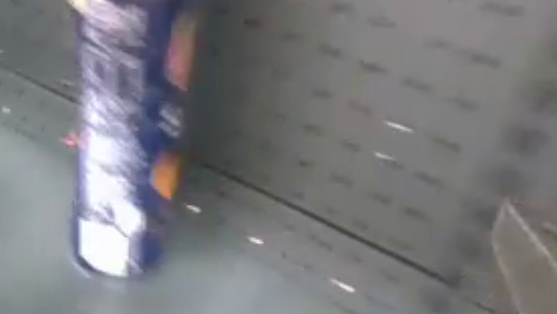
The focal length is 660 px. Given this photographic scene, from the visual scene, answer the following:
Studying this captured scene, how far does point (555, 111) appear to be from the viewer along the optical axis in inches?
12.04

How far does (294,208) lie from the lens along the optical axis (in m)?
0.41

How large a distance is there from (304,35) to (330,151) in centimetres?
6.6

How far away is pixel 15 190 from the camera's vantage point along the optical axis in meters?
0.49

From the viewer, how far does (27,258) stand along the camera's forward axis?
0.44 metres

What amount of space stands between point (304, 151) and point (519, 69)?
125mm

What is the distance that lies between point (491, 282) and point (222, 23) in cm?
20.3

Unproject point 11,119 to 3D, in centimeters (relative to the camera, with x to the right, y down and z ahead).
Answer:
(-22.4, -3.2, 54.3)

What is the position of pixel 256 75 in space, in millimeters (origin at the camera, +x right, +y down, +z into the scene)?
(-13, -45, 380)

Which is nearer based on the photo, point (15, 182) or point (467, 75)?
point (467, 75)

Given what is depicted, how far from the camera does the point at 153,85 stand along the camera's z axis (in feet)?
1.08

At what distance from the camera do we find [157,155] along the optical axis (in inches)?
14.14

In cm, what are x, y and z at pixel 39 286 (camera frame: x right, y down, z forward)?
(-15.9, 8.6, 42.3)

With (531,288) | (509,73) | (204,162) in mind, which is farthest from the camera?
(204,162)

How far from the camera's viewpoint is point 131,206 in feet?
1.25

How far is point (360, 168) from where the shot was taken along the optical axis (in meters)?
0.37

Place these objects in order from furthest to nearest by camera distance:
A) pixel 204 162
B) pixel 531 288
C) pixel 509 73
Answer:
pixel 204 162, pixel 509 73, pixel 531 288

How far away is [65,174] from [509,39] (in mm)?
344

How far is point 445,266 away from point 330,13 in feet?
0.49

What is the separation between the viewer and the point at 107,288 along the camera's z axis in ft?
1.41

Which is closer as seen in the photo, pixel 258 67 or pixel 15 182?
pixel 258 67

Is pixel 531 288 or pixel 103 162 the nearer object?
pixel 531 288

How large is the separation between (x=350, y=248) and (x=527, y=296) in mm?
290
